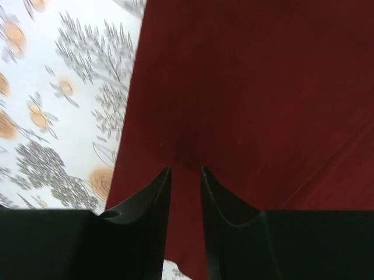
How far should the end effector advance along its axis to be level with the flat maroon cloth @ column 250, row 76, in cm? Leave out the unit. 2.3
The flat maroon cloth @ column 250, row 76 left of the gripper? No
